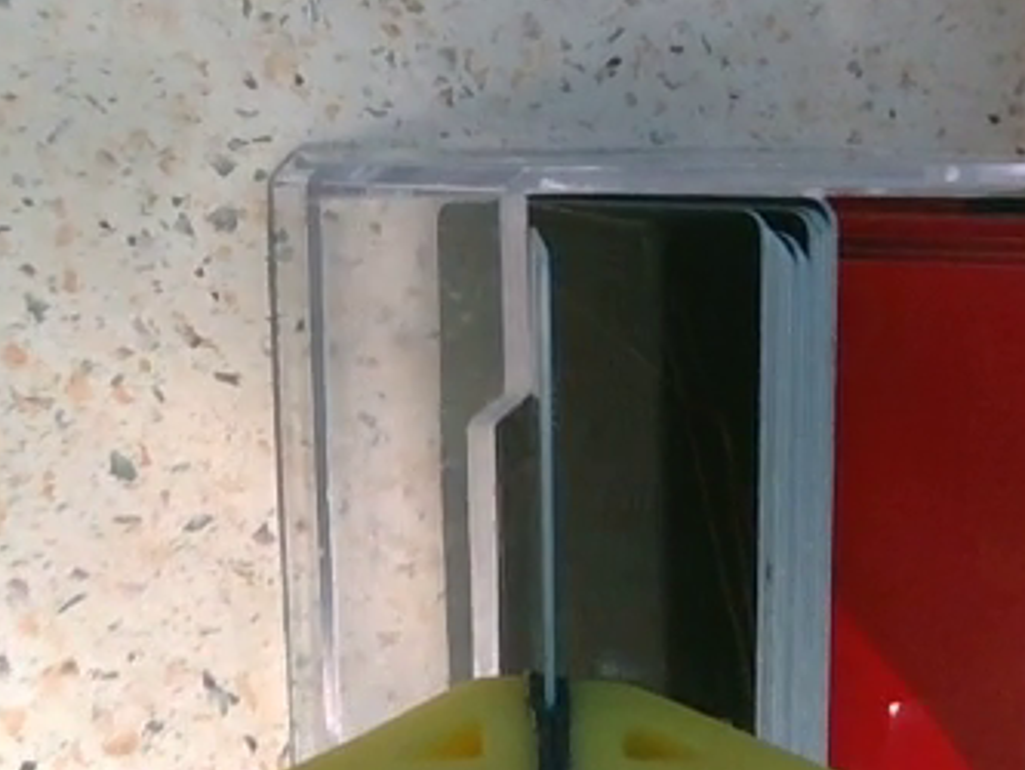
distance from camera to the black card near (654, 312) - 12.6 cm
